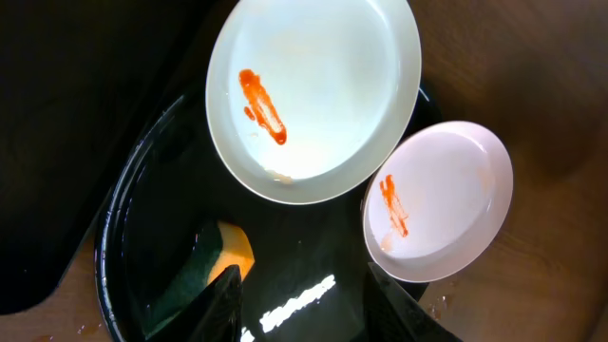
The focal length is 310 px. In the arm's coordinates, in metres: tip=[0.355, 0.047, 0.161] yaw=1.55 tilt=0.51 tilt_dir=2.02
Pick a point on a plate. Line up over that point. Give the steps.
Plate: at (313, 74)
Where the gripper would land: (207, 168)
Gap right in the image ~ 0.087 m
Gap up in the image ~ 0.075 m
Image right, in the arm's axes = (cos(yaw), sin(yaw)) = (cos(1.55), sin(1.55)) = (0.021, 1.000)
Image up, in the arm's axes = (-sin(yaw), cos(yaw)) = (-1.000, 0.021)
Move = gap right * image right + gap up * image up = 0.087 * (0.021, 1.000) + 0.075 * (-1.000, 0.021) = (-0.073, 0.089) m
Target = tip + move = (0.355, 0.047) + (-0.073, 0.089) = (0.282, 0.136) m
Length of the move = sqrt((-0.073)**2 + 0.089**2) = 0.115 m
Lined up to begin with (within 0.02 m)? 0.115 >= 0.02, so no
